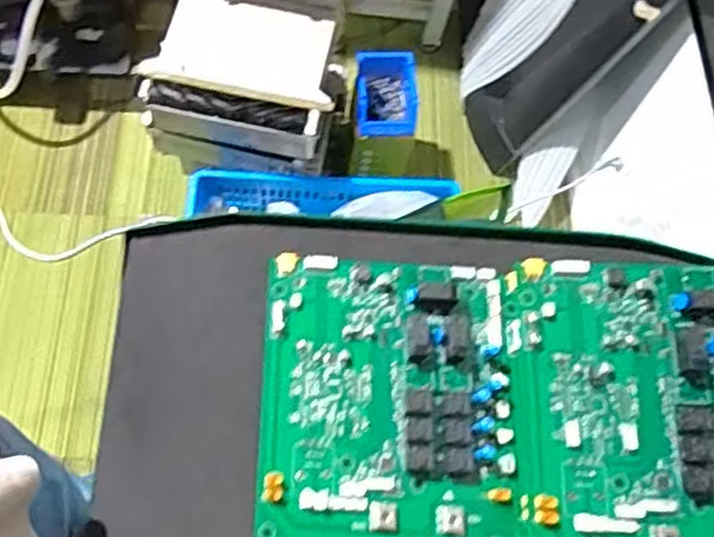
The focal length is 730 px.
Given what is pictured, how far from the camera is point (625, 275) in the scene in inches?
21.11

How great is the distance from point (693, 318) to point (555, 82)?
0.969m

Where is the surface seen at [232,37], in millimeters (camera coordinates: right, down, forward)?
(-205, -381, 1186)

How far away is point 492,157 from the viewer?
1.572 m

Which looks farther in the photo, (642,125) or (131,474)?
(642,125)

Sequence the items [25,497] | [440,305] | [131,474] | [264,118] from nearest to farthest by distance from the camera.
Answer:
[25,497], [131,474], [440,305], [264,118]

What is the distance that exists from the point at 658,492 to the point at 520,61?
3.591 feet

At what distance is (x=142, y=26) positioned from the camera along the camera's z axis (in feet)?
5.136

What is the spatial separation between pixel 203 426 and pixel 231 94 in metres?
0.764

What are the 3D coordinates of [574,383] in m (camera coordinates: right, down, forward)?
(0.145, 0.078, 0.518)

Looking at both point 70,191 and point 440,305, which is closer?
point 440,305

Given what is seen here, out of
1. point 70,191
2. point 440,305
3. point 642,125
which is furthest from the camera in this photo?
point 70,191

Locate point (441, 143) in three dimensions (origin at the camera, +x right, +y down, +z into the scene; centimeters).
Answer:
(18.0, -27.0, 161.1)

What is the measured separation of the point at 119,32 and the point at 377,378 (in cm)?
123.2

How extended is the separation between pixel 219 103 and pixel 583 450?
846 millimetres

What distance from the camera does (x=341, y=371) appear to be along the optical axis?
52.7cm

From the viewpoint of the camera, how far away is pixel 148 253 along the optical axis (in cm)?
54.2

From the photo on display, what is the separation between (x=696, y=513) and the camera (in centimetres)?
49.9

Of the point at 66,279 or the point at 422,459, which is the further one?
the point at 66,279

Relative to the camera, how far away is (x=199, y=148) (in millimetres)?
1259

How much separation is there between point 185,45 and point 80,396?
0.674m

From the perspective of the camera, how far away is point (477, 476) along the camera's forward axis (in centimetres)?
51.3

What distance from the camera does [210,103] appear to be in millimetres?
1160
